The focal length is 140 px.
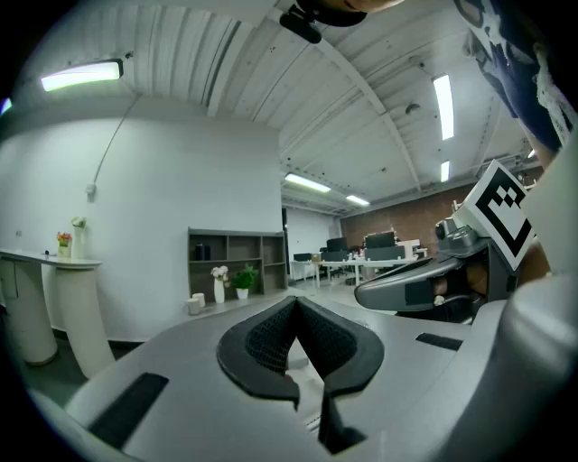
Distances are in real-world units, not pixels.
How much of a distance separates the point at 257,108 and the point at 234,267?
77.55 inches

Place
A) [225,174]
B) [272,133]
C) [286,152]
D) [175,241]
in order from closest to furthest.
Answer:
[175,241] → [225,174] → [272,133] → [286,152]

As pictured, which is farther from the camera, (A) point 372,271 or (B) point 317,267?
(B) point 317,267

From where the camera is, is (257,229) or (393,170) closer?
(257,229)

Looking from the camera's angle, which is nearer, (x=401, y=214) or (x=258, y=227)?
(x=258, y=227)

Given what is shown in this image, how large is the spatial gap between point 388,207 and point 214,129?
5.397 meters

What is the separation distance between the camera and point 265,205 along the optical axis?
1.532 m

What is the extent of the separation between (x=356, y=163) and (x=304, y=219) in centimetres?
295.3

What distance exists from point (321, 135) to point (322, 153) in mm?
437

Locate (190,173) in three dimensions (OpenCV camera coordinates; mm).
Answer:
(-966, -552, 1074)

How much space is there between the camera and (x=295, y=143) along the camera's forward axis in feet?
6.831

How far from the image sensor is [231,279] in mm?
1116

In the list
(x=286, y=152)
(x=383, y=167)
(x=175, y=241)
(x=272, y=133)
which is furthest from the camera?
(x=383, y=167)

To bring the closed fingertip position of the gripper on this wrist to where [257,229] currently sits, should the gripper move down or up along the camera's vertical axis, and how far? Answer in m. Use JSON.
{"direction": "up", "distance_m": 0.070}

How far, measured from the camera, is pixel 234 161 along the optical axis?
4.564 ft

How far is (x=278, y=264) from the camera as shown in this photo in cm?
139.0

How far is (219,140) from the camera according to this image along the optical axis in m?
1.315

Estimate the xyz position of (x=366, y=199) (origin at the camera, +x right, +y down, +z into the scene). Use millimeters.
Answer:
(2662, -1121, 4444)

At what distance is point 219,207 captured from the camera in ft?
3.949

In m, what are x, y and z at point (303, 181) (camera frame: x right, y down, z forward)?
(0.297, -1.172, 3.108)

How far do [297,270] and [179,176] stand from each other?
3970 mm

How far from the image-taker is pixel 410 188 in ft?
11.620

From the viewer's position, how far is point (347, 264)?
2.779 meters

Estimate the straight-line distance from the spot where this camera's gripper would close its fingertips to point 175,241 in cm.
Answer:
124.2

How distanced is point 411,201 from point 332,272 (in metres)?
3.643

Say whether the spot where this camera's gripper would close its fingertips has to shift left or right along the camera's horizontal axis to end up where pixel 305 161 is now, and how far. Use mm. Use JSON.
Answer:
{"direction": "right", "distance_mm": 282}

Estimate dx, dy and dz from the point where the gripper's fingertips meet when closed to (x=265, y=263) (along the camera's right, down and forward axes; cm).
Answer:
(-26.5, 27.9, 124.2)
